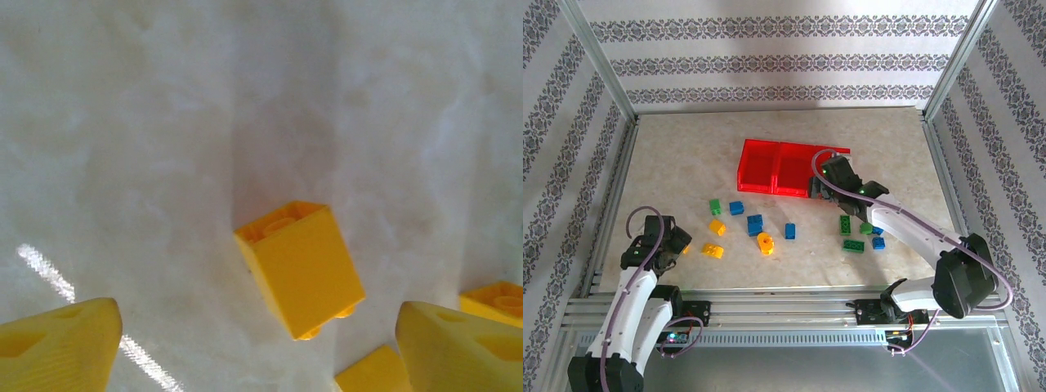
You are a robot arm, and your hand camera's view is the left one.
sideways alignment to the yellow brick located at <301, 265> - right: 1.5 centimeters
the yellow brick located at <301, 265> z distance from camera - 11.1 centimeters
